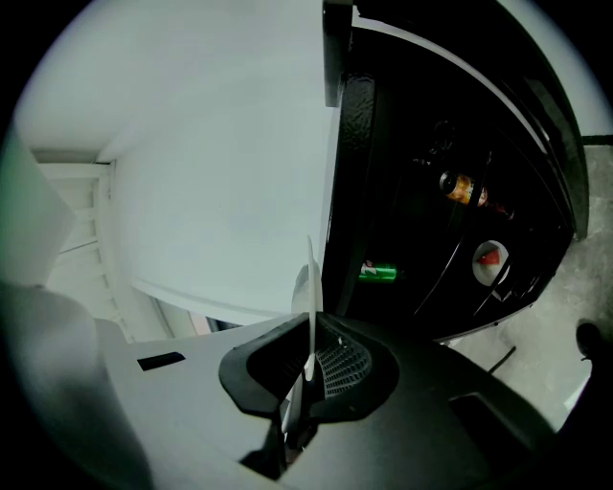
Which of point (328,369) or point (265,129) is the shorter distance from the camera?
point (328,369)
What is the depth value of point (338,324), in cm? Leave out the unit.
8.6
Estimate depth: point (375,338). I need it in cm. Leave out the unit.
6.5
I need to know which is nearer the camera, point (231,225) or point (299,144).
point (299,144)
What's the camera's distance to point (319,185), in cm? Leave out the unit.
45.3
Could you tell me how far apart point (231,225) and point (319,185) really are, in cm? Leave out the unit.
35.6
